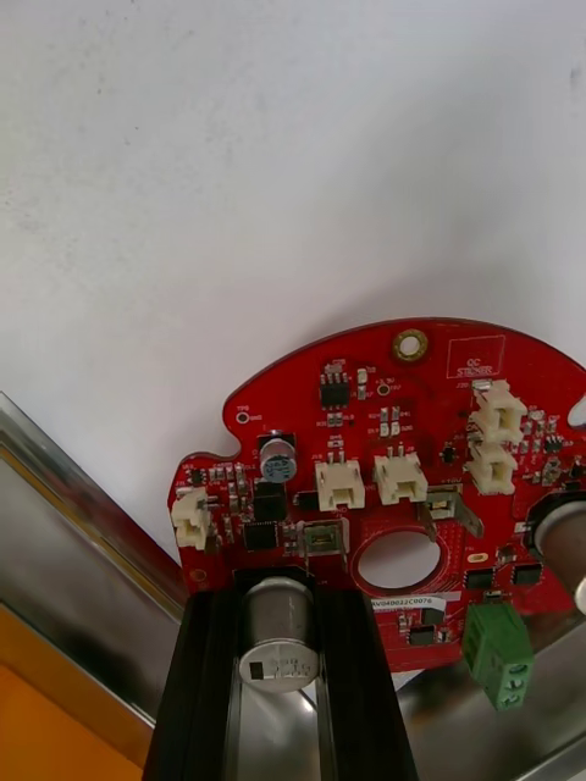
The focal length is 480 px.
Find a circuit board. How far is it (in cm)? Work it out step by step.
Pixel: (463, 441)
Opposite edges: (170, 494), (547, 494)
Apparent size = 547 - 170 = 377 px
Real size ≈ 8.7 cm
Depth = focal length * real size / apparent size = 480 * 8.7 / 377 = 11.1 cm
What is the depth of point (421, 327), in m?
0.10
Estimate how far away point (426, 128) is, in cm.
10.1
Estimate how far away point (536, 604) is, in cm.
12.3
